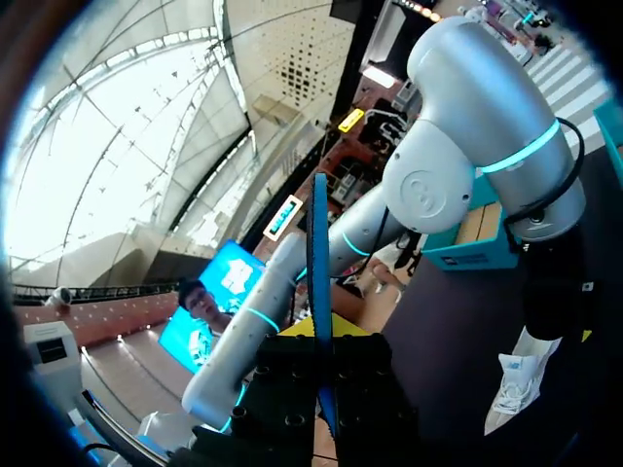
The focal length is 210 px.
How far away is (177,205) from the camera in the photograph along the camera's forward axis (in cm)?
443.4

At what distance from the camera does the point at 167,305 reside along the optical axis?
330.5cm

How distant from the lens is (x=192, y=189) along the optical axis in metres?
4.681

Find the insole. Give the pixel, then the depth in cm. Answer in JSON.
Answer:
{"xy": [318, 243], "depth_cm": 9.1}

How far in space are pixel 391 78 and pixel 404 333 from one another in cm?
649.8

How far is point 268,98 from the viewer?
5.093 meters

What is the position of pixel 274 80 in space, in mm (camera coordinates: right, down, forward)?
(-1474, -4698, 4574)

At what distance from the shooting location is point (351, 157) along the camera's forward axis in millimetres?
6227

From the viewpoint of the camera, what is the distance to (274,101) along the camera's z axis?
5.199m

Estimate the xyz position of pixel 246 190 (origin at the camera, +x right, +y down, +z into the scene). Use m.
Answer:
(-2.448, -1.543, 5.972)

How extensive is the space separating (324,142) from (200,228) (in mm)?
4943

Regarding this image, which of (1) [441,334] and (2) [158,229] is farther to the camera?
(2) [158,229]

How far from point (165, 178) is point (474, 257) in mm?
5510

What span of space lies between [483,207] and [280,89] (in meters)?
6.470

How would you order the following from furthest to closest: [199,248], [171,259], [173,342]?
[199,248]
[171,259]
[173,342]

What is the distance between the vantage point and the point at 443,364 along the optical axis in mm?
442

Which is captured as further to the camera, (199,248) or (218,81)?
(199,248)

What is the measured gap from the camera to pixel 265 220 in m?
6.959
